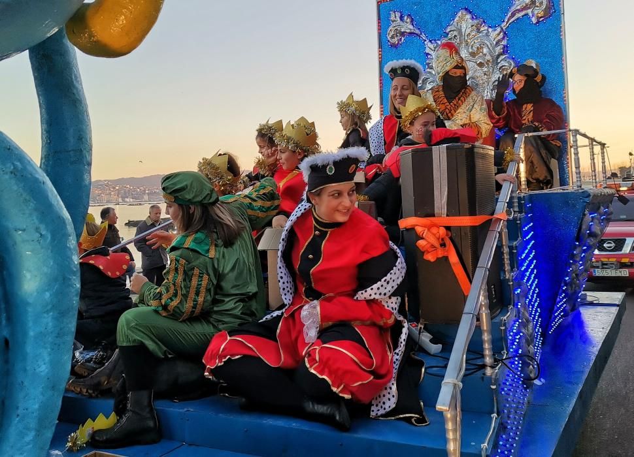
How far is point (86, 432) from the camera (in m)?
3.160
